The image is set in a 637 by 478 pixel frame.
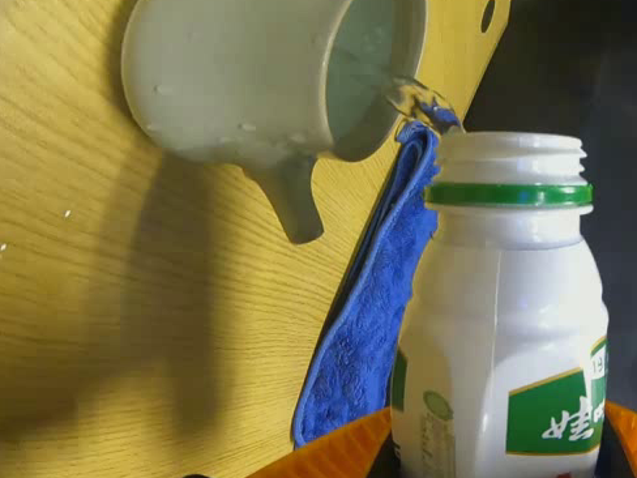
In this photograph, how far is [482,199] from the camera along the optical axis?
3.16 inches

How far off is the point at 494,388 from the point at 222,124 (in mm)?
86

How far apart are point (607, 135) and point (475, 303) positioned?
513mm

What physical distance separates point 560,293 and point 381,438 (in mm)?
76

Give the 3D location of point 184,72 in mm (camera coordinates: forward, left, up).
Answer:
(81, 33, 38)

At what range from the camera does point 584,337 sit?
0.238 feet

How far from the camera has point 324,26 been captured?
0.07 metres

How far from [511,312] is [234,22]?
89mm

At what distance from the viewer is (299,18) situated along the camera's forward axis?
71mm

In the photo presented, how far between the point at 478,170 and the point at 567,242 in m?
0.03

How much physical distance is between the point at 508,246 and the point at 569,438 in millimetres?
54

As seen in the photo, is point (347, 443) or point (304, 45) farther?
point (347, 443)

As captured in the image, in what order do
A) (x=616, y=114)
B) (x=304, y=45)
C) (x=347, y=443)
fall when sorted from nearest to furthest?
(x=304, y=45)
(x=347, y=443)
(x=616, y=114)

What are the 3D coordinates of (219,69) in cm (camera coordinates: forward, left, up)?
(7.9, 2.4, 3.8)

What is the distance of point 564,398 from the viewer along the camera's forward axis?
7.1cm

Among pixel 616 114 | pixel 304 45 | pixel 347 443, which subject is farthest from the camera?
pixel 616 114

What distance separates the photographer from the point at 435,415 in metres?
0.09

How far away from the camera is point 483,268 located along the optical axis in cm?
8.1

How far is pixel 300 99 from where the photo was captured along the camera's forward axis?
77mm

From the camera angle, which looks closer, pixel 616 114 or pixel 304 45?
pixel 304 45

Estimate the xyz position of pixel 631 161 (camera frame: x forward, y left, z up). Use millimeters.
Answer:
(406, -386, 117)

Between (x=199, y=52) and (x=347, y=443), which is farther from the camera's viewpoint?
(x=347, y=443)

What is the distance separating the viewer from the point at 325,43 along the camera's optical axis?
70 millimetres
